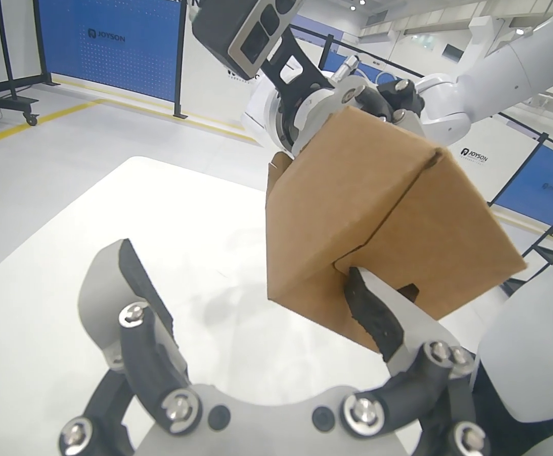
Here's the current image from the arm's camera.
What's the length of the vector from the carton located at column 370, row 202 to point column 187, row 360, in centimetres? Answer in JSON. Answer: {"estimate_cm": 28.9}
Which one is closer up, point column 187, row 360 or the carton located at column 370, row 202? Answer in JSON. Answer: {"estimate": "carton located at column 370, row 202"}
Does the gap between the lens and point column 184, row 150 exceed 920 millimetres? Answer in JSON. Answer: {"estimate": true}
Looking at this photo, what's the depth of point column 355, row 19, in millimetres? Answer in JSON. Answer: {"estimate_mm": 4977}
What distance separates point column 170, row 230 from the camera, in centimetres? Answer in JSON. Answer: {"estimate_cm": 45.3}
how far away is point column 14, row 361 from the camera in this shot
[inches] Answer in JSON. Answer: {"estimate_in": 8.6}
